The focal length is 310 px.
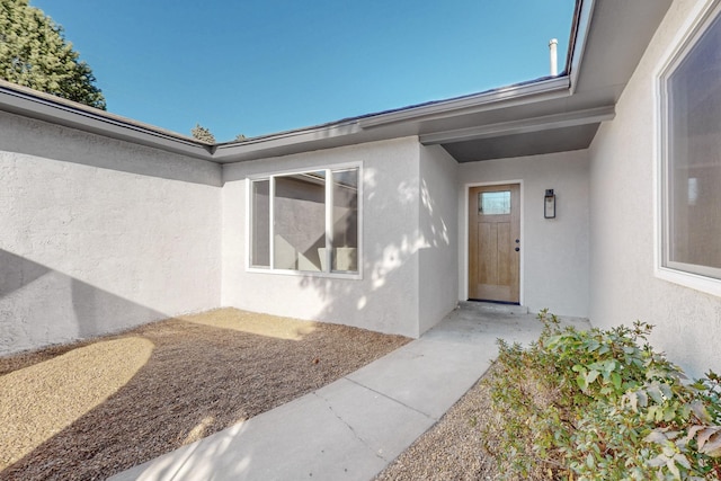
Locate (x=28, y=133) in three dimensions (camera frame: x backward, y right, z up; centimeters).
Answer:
(-387, -414, 134)

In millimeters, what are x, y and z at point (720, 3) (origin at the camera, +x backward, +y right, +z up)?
(-1481, 1722, 1132)

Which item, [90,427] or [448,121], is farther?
[448,121]

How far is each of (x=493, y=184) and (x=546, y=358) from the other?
510cm

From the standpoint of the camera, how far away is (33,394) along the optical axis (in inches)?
109

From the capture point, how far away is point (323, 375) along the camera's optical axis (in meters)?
3.22

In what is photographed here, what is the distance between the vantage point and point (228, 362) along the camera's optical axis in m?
3.58

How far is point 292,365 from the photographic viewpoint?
3490mm

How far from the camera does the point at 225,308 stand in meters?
6.25

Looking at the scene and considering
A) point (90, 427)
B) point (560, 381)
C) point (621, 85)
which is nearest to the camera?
point (560, 381)

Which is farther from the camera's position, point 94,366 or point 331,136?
point 331,136

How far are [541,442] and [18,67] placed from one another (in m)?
20.2

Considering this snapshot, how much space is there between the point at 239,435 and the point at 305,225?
374 cm

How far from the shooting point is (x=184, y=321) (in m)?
5.32

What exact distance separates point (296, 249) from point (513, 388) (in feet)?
14.8

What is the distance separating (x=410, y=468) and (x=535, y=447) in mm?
863

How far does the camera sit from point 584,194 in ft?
17.6

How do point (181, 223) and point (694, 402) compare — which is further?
point (181, 223)

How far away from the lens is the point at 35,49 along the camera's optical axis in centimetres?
1273

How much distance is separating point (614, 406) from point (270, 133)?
508 cm

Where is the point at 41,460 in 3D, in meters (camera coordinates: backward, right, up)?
(-1.95, -2.01, -1.38)

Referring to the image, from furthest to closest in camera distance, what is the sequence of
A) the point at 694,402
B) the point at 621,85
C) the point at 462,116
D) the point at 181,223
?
the point at 181,223 > the point at 462,116 > the point at 621,85 > the point at 694,402

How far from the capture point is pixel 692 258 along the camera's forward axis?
1846 mm
